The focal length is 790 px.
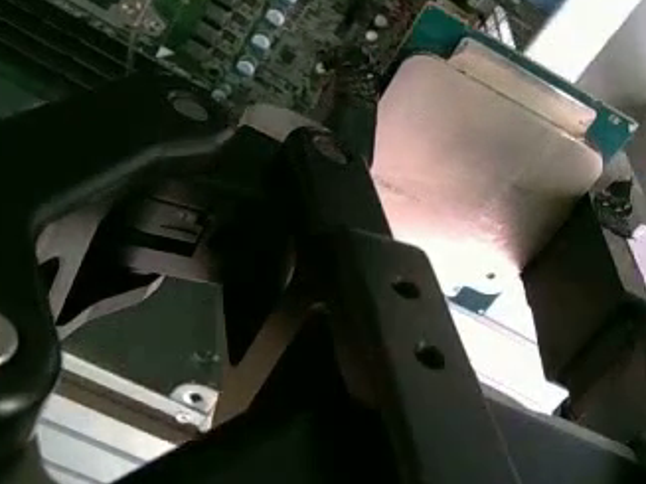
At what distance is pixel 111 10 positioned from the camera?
36.3 centimetres

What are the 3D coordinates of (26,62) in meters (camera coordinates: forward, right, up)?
(0.382, -0.138, 0.085)

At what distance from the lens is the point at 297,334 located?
0.301ft

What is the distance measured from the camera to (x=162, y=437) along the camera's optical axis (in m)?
0.30

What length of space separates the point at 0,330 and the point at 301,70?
0.31m

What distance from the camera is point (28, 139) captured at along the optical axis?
9.0 centimetres

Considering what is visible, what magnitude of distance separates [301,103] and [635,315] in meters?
0.28

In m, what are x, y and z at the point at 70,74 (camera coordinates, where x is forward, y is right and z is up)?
(0.383, -0.119, 0.080)

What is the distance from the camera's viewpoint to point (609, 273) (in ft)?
0.41

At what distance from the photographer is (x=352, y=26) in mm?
354

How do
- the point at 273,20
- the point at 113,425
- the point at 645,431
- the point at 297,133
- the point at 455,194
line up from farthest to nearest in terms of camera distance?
the point at 273,20, the point at 113,425, the point at 455,194, the point at 297,133, the point at 645,431

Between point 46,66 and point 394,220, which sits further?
point 46,66

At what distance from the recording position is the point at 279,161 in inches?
4.46

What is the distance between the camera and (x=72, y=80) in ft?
1.26

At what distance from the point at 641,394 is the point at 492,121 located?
56mm

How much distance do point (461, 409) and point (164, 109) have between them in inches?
2.23

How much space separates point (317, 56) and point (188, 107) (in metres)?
0.27

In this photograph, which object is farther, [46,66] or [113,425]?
[46,66]

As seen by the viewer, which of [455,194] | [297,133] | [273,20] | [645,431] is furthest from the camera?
[273,20]

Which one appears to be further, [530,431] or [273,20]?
[273,20]

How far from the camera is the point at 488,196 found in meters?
0.14

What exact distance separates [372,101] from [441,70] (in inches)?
0.52

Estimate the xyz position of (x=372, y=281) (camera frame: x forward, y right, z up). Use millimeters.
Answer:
(85, 5, -4)
